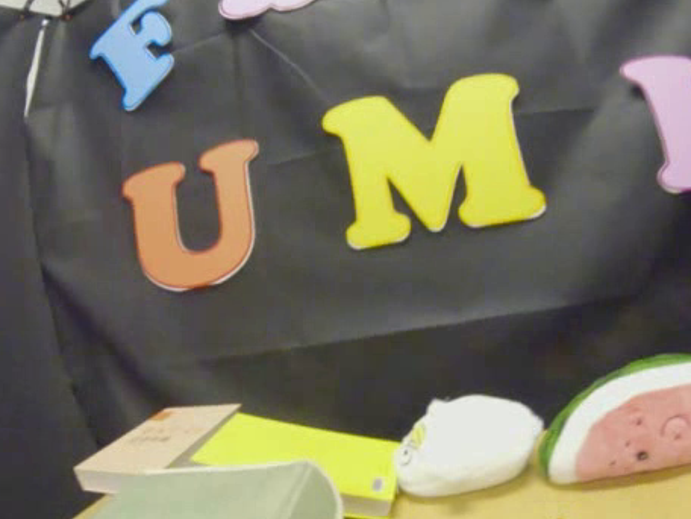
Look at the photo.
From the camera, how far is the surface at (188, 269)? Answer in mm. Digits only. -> 938
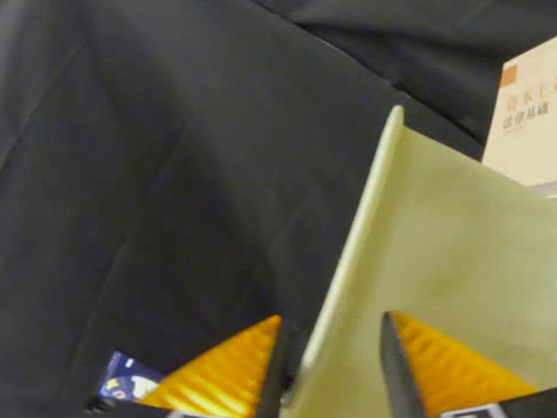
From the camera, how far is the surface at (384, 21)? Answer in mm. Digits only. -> 666
